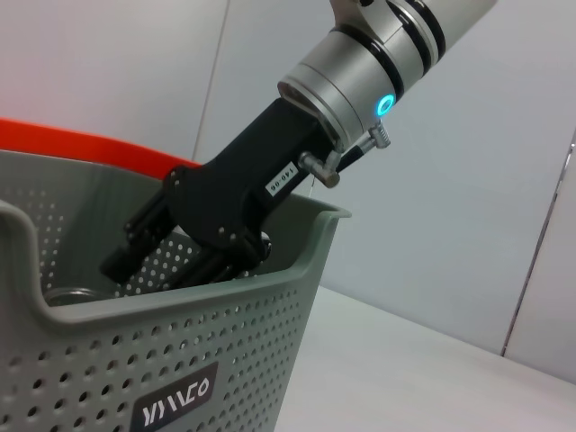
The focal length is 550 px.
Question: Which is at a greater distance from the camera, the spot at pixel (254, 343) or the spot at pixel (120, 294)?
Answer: the spot at pixel (120, 294)

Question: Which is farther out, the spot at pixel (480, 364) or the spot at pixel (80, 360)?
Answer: the spot at pixel (480, 364)

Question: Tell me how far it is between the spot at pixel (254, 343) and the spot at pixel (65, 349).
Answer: roughly 0.136 m

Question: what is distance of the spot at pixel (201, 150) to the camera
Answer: roughly 0.681 m

